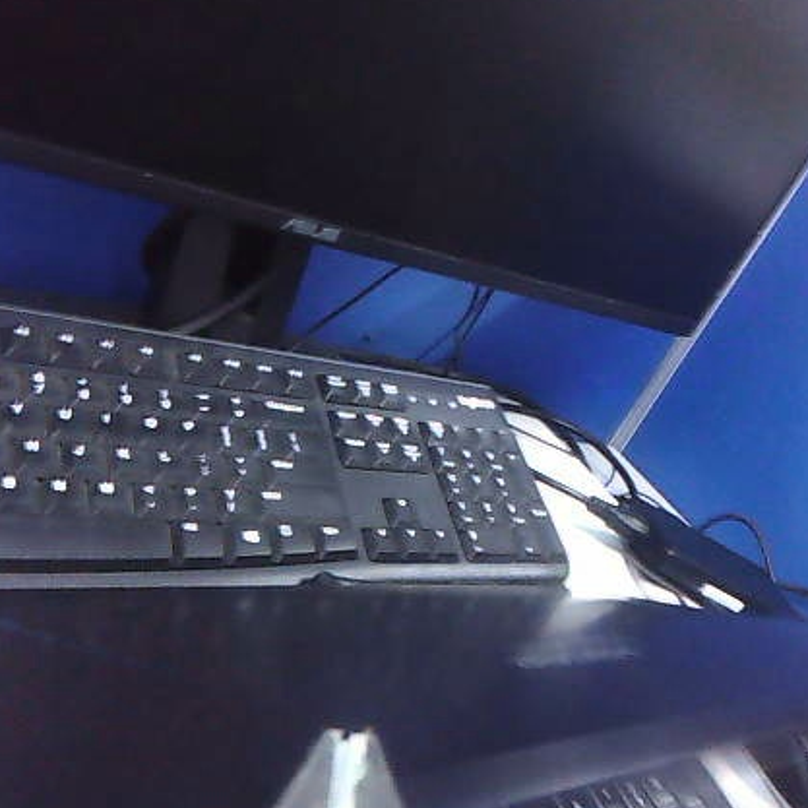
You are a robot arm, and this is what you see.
Sideways distance, fingertips to the separate black keyboard near (90, 450), in centimeters? No need to be exact. -> Roughly 14 cm left for the separate black keyboard near (90, 450).
How much farther forward along the approach axis is the separate black keyboard near (90, 450) than the fingertips, in centimeters? No need to be exact. -> 25 cm.
